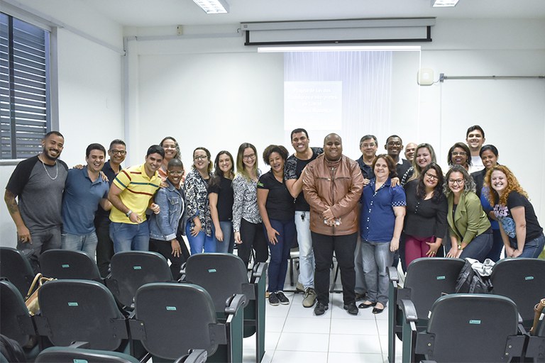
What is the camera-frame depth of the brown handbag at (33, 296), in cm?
244.7
